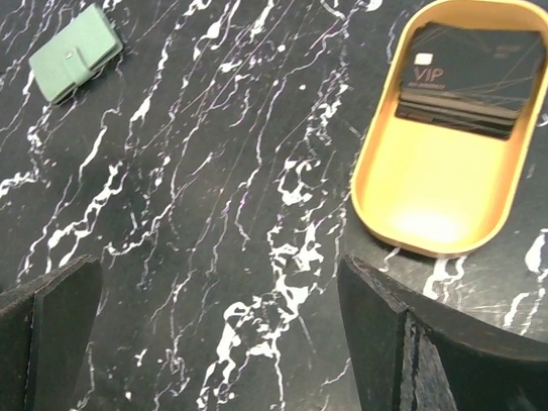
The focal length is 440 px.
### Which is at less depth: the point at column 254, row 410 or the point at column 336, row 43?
point at column 254, row 410

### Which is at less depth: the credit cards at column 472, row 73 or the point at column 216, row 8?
credit cards at column 472, row 73

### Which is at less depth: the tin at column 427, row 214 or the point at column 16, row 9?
tin at column 427, row 214

